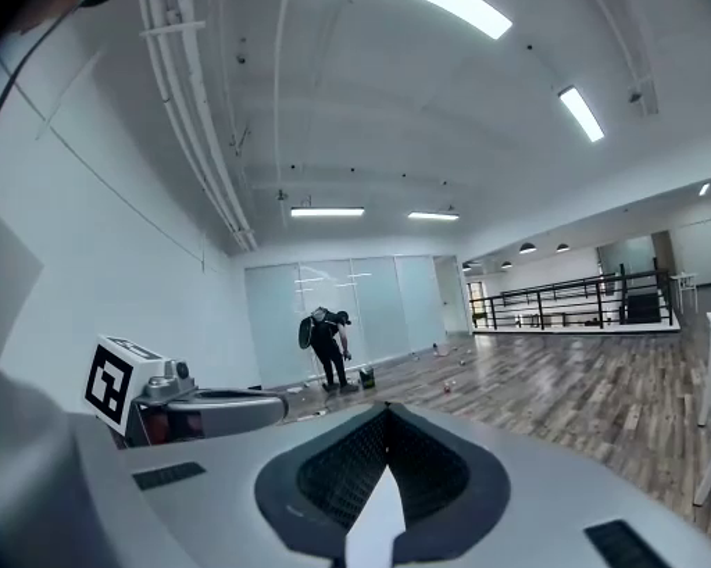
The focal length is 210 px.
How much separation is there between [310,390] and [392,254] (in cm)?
335.1

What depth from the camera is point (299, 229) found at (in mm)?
4397

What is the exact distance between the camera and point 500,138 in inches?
107.05

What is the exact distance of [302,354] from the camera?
3969 mm

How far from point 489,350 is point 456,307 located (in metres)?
2.105

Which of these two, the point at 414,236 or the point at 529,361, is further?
the point at 414,236

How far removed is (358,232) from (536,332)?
14.893 ft

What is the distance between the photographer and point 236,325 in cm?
363.5

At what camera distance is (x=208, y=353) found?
2.341 m

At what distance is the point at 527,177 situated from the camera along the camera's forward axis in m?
3.444

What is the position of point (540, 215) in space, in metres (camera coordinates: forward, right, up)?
(3.281, 3.726, 1.516)

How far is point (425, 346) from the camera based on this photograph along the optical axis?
4.699m

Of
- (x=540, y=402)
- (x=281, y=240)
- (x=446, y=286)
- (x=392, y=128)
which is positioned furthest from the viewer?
(x=446, y=286)

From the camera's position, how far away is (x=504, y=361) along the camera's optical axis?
8.435ft

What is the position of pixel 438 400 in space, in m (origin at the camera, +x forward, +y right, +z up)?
(2.036, 0.907, -1.316)

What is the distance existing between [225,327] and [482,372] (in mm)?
3921

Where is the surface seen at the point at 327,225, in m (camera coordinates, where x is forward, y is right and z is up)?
(4.564, -0.627, 1.262)

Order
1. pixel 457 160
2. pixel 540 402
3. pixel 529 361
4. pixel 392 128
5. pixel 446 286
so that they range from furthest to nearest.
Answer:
pixel 446 286 → pixel 457 160 → pixel 392 128 → pixel 529 361 → pixel 540 402

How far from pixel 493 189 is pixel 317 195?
4.082 meters

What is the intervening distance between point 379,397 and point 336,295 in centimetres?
235.7

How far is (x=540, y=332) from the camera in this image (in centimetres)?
336.7

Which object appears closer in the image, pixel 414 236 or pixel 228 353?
pixel 228 353

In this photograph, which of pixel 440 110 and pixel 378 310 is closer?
pixel 440 110
